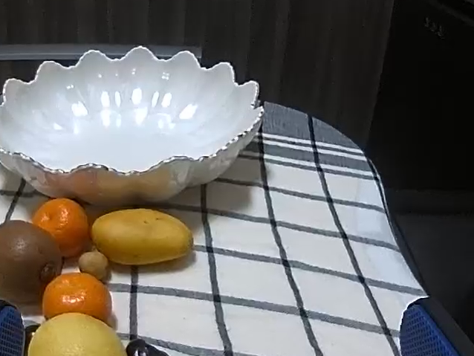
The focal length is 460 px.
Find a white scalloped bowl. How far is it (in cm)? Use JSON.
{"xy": [122, 120], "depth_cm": 53.9}
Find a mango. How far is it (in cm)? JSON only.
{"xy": [143, 235], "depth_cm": 33.4}
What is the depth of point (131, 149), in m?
0.487
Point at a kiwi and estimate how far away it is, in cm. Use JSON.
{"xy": [19, 261], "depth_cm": 28.3}
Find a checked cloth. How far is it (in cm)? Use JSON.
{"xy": [278, 267], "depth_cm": 35.2}
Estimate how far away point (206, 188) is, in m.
0.443
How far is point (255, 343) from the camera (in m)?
0.287
